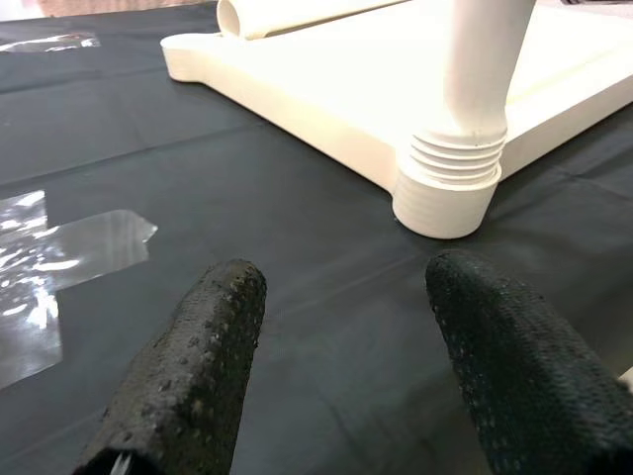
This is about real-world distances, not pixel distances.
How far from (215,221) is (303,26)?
30.3cm

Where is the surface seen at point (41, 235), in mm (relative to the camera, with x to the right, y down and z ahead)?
(-156, 0, 218)

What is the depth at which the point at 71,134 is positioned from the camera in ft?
1.009

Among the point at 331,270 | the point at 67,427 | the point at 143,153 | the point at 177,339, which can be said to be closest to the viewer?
the point at 177,339

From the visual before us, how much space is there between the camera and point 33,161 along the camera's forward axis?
275 millimetres

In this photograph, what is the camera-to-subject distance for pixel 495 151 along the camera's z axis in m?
0.205

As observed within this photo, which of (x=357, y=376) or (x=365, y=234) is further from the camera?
(x=365, y=234)

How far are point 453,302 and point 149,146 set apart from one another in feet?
0.905

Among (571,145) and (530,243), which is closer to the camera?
(530,243)

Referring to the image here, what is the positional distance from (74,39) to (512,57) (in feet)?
1.785

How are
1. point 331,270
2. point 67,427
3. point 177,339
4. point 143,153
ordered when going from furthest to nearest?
point 143,153 > point 331,270 > point 67,427 > point 177,339

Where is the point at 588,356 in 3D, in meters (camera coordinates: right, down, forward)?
(0.041, 0.019, 0.060)

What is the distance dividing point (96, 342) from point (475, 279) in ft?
0.521

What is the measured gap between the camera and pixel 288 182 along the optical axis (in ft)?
0.885

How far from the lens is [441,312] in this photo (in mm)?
97

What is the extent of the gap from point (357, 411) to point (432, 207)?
0.117 metres

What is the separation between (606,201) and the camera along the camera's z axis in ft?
0.861

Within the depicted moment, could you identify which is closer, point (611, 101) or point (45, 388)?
point (45, 388)

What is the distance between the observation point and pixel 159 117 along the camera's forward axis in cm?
33.8

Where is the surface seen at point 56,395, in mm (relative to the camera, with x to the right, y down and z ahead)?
(-101, 61, 149)

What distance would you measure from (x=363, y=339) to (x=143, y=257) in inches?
4.83

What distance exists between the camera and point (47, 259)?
8.03 inches

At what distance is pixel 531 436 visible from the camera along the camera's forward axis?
0.061 meters
